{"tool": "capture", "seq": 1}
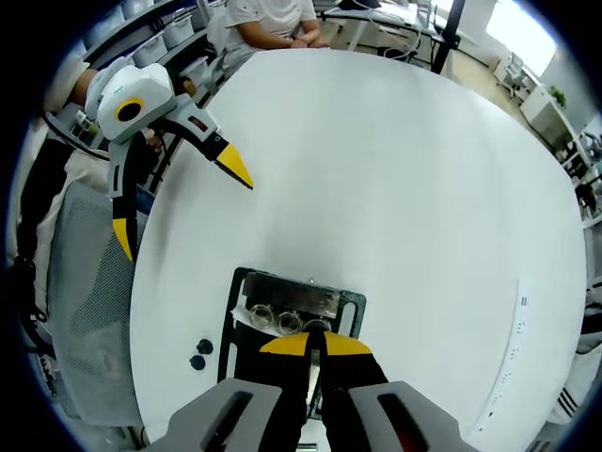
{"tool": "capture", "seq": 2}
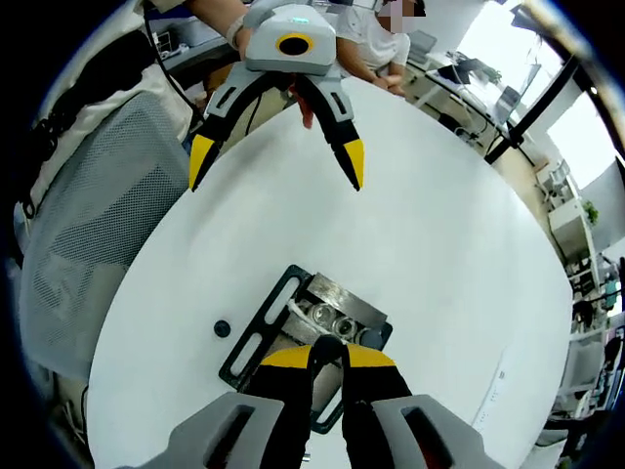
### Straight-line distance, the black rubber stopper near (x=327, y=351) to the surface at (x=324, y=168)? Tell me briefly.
Just about 9.5 inches.

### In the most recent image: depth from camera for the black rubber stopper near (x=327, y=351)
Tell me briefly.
Estimated at 4.6 inches.

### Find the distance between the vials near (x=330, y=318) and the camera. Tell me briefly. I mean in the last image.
6.6 inches, roughly.

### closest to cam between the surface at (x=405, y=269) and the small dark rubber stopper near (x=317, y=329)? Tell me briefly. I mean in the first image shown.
That would be the small dark rubber stopper near (x=317, y=329).

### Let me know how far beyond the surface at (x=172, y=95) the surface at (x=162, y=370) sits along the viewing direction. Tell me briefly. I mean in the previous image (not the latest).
Roughly 2.6 inches farther from the camera.

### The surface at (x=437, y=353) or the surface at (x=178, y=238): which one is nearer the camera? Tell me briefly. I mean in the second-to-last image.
Should be the surface at (x=437, y=353).

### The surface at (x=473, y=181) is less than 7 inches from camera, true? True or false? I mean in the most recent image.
False

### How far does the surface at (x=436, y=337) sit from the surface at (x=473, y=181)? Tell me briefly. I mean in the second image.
About 13.6 inches apart.

